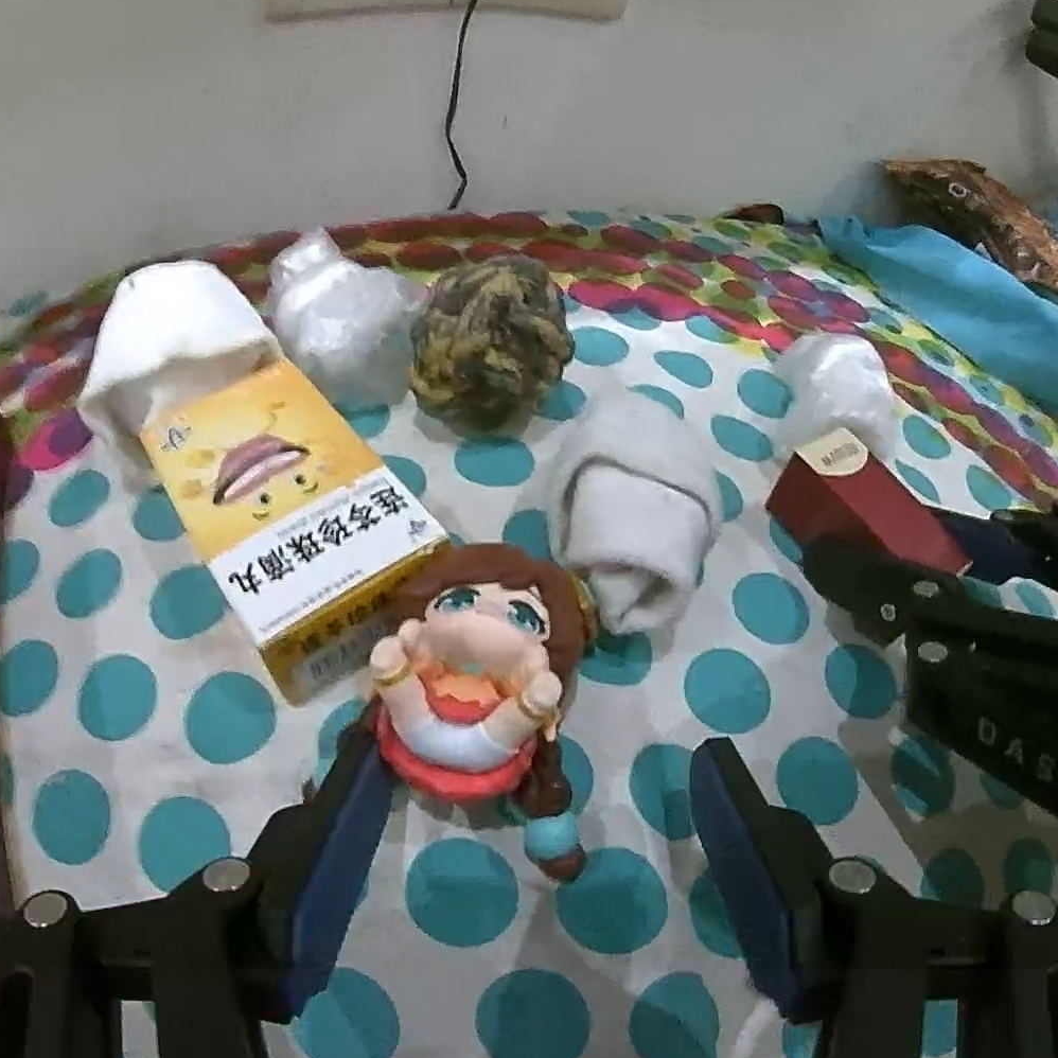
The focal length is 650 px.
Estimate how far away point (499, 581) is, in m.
0.138
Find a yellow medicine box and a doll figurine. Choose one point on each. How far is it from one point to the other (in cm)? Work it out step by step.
Yellow medicine box: at (298, 517), depth ≈ 14.5 cm
Doll figurine: at (481, 656), depth ≈ 11.8 cm
Gap in the image plane ≈ 5.4 cm
Depth gap = 14.5 - 11.8 = 2.7 cm
Total distance = sqrt(gap in the image plane^2 + depth gap^2) = sqrt(5.4^2 + 2.7^2) = 6.0 cm
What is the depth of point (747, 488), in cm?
21.0
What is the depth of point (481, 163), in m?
0.292
